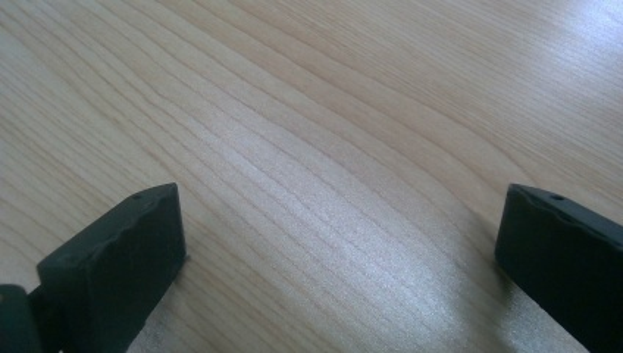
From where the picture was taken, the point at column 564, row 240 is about 0.07 meters away.
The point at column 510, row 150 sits 0.11 meters from the camera.
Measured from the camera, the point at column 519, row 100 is 0.12 meters away.
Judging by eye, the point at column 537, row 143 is 0.11 meters from the camera.
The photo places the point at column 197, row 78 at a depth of 0.13 meters.
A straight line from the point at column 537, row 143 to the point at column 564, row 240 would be 0.06 meters long.
